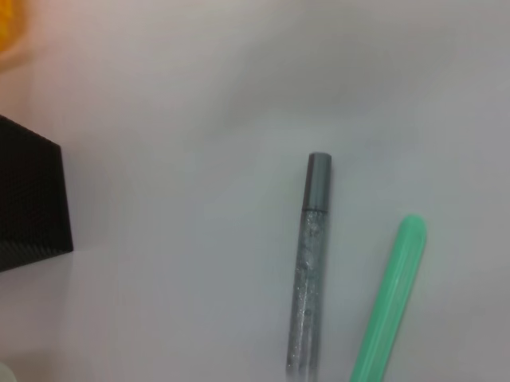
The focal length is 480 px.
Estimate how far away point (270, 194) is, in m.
0.270
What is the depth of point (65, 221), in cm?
29.1
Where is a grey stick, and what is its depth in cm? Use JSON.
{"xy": [311, 263], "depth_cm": 24.3}
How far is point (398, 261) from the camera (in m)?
0.236
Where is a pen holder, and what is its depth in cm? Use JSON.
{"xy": [29, 200], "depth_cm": 26.3}
